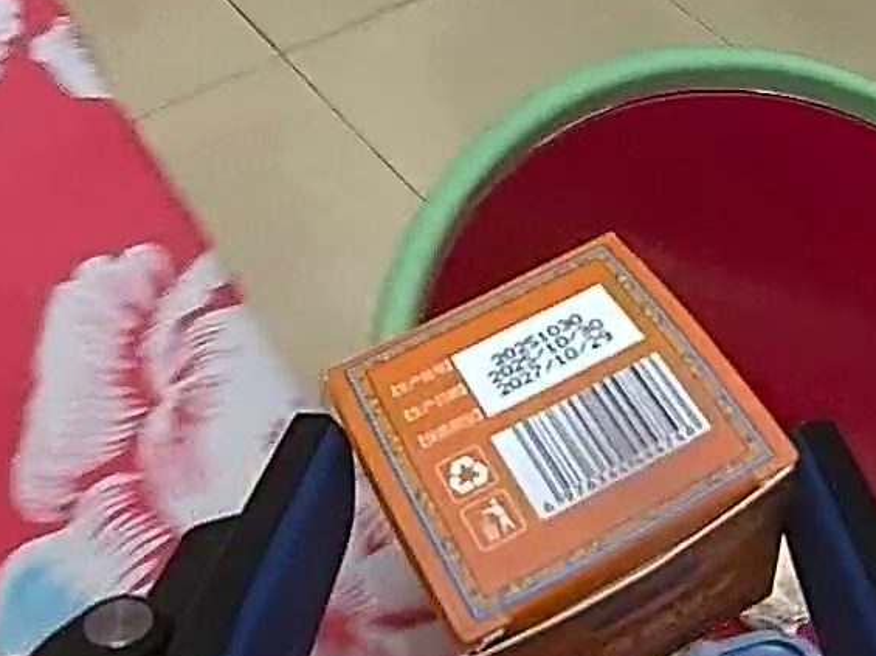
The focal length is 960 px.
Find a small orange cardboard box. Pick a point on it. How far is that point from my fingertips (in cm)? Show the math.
Where the fingertips would meet: pixel (577, 440), depth ≈ 13.1 cm
Small orange cardboard box: pixel (569, 456), depth ≈ 10.7 cm
Forward = object depth − fingertip depth = 10.7 − 13.1 = -2.4 cm
Right of the fingertips ≈ -0.1 cm
Down from the fingertips ≈ -0.4 cm
Straight-line distance = √(forward² + right² + down²) = √((-2.4)² + (-0.1)² + (-0.4)²) = 2.4 cm
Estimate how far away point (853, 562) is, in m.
0.09
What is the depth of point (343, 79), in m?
1.06
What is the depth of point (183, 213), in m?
0.22
